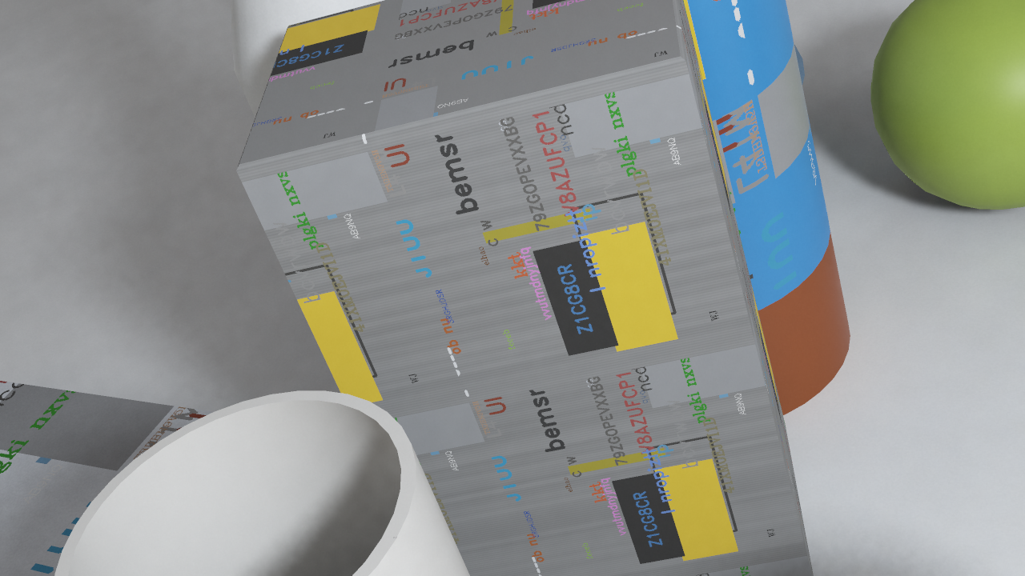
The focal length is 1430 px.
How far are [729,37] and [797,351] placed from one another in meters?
0.10

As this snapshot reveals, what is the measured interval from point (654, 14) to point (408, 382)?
99 mm

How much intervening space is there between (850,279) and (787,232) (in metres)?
0.08

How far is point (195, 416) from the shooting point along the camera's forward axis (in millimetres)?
488

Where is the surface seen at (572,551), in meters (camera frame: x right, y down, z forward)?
(0.015, 0.066, 0.356)

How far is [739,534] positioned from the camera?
350 mm

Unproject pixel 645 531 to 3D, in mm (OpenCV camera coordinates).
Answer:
(33, 60, 351)

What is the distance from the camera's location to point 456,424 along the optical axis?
33.2cm

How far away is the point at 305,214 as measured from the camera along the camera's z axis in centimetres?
29.9

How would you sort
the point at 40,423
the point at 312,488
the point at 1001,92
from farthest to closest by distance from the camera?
1. the point at 40,423
2. the point at 1001,92
3. the point at 312,488

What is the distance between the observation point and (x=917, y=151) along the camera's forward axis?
44.5 centimetres

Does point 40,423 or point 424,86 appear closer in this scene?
point 424,86

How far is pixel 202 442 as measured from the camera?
307 mm

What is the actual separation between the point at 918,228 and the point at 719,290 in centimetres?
19.0

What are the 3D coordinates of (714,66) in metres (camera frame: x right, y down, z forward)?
(0.050, -0.055, 0.356)

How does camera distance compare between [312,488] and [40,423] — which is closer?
[312,488]

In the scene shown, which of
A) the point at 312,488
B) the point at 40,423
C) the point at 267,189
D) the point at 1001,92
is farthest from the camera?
the point at 40,423

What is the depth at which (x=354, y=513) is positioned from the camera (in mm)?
321

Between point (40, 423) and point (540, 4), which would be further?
point (40, 423)

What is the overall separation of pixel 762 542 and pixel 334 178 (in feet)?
0.47

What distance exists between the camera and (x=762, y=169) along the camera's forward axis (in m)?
0.38

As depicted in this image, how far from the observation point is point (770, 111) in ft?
1.22

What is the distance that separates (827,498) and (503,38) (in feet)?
0.54
